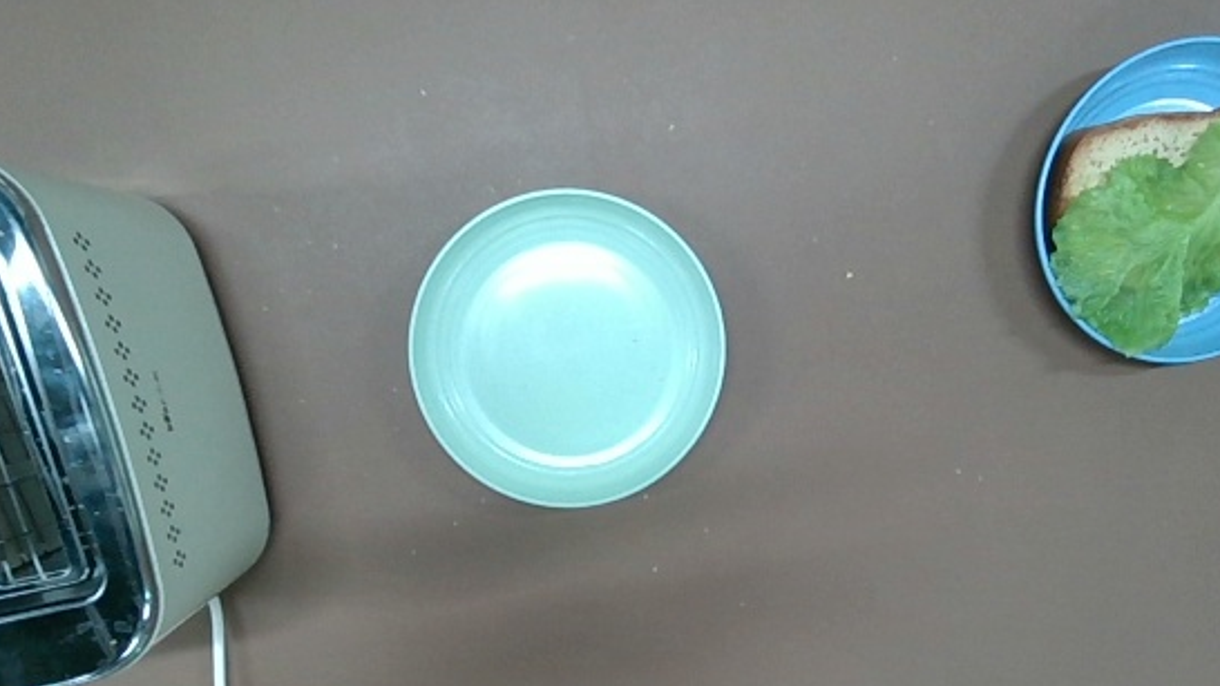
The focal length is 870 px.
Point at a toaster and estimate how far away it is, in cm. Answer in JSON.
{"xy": [56, 356], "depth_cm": 37.6}
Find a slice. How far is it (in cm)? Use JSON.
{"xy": [1091, 153], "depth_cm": 53.2}
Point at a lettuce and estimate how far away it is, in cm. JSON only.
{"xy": [1149, 242], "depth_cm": 52.6}
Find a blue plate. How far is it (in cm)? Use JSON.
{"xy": [1189, 74], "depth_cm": 54.2}
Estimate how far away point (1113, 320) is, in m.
0.546
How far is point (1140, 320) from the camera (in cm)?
54.3
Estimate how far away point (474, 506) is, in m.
0.582
